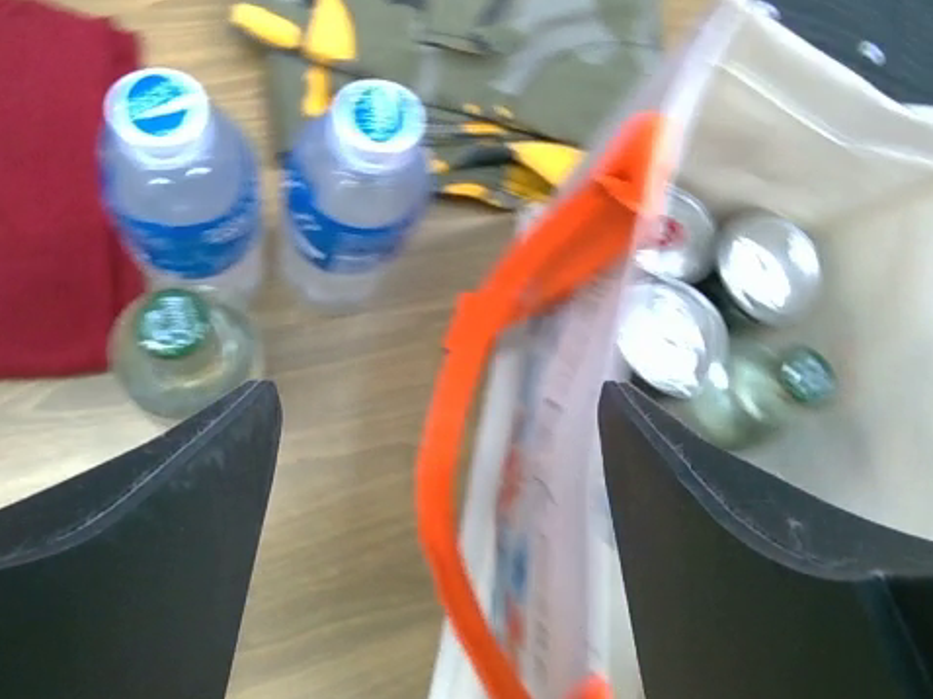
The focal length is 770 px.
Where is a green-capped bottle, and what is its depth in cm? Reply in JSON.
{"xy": [184, 350], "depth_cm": 28.6}
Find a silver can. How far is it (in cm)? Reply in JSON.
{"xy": [674, 336], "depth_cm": 35.9}
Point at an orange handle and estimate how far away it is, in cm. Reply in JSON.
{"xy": [584, 235], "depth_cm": 28.4}
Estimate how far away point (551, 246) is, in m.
0.295
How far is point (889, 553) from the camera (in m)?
0.067
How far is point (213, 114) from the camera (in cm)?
29.1
